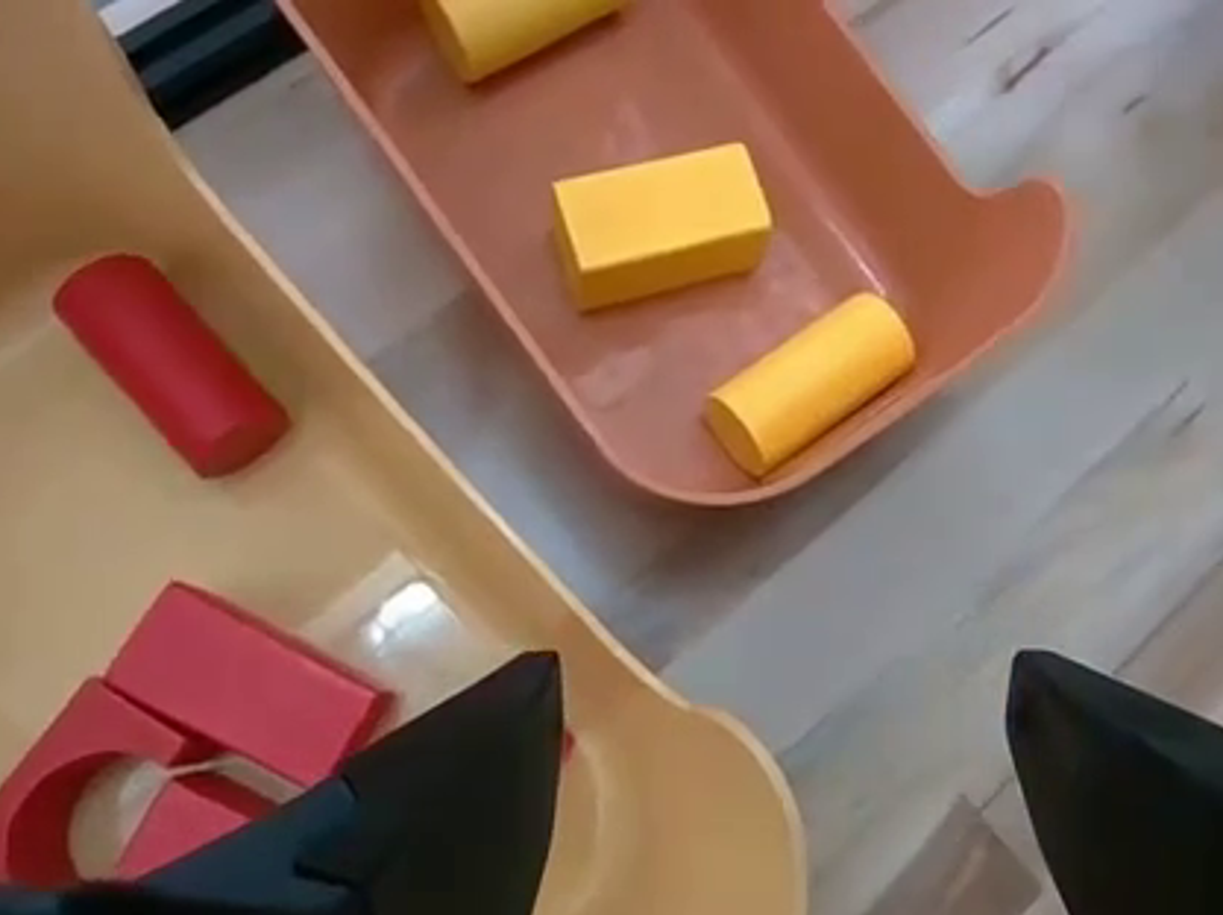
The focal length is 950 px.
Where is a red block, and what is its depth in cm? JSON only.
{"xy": [209, 664], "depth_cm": 23.7}
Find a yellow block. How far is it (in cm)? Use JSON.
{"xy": [667, 221], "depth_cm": 27.9}
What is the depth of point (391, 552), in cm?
27.7
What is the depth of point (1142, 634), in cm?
31.6
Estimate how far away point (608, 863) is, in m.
0.273
